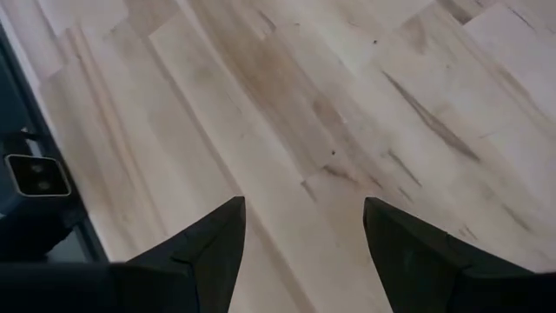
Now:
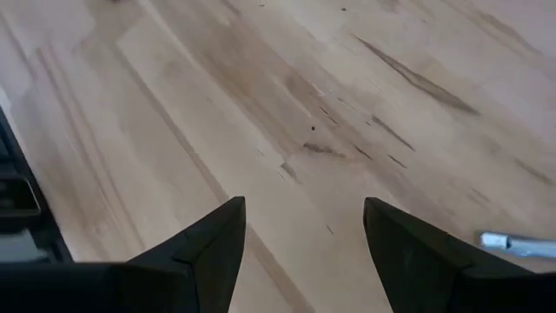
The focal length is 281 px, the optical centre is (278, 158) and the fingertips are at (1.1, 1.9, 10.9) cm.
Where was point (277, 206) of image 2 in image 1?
[294, 218]
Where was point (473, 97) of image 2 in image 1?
[478, 145]
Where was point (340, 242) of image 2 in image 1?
[348, 256]
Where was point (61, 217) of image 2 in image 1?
[89, 201]
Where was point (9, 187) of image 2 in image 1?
[44, 169]
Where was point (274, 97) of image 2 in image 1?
[300, 118]
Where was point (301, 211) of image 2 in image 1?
[316, 226]
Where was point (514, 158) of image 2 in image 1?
[505, 206]
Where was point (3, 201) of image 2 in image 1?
[41, 183]
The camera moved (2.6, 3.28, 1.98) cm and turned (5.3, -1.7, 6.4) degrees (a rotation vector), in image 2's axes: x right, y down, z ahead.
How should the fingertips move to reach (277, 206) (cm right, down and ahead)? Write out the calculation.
Same point in image 1: (294, 218)
Lens distortion: small
With the camera's turn undone = (294, 218) rotated by (-5.3, 1.7, -6.4) degrees = (311, 243)
Parallax in y = 243 - 206 = 37 px
Pixels from centre = 243 - 158 = 85 px
Depth = (focal length * move down - pixels from centre * move ahead) / parallax = (281 * 3.28 - 85 * 1.98) / 37 = (921.68 - 168.3) / 37 = 753.38 / 37 = 20.4 cm
Right of the camera = (x - centre x) * depth / focal length = (277 - 278) * 20.4 / 281 = -0.1 cm
Down from the camera = (y - centre y) * depth / focal length = (206 - 158) * 20.4 / 281 = 3.5 cm
Offset = (right, down, depth) - fingertips = (-0.1, 3.5, 20.4) - (1.1, 1.9, 10.9) = (-1.2, 1.6, 9.5) cm
Between the fingers? no
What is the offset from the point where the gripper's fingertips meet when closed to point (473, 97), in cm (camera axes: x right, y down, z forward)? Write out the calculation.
Same point in image 1: (478, 145)
Lens distortion: small
With the camera's turn undone = (478, 145) rotated by (-5.3, 1.7, -6.4) degrees = (489, 148)
Parallax in y = 148 - 97 = 51 px
Pixels from centre = 148 - 158 = -10 px
Depth = (focal length * move down - pixels from centre * move ahead) / parallax = (281 * 3.28 - (-10) * 1.98) / 51 = (921.68 - (-19.8)) / 51 = 941.48 / 51 = 18.5 cm
Right of the camera ≈ 13.0 cm
Down from the camera ≈ -4.0 cm
Offset = (right, down, depth) - fingertips = (13.0, -4.0, 18.5) - (1.1, 1.9, 10.9) = (11.9, -5.9, 7.6) cm
Between the fingers? no
